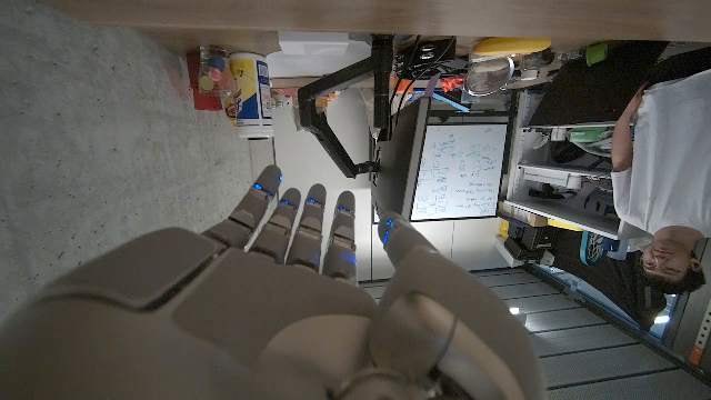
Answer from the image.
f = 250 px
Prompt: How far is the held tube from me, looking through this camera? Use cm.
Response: Not visible

